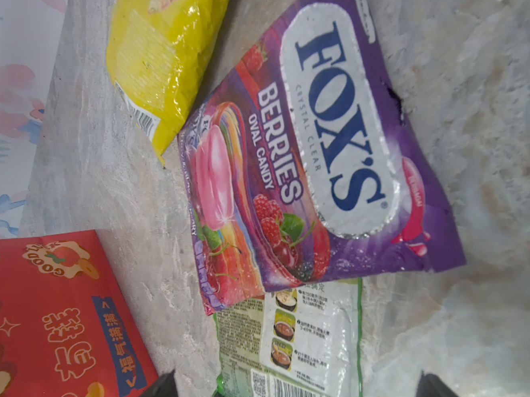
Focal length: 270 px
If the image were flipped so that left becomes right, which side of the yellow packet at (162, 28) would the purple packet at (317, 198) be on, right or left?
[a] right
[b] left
b
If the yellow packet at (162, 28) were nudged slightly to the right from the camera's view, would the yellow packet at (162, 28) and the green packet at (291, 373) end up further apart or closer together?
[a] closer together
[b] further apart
a
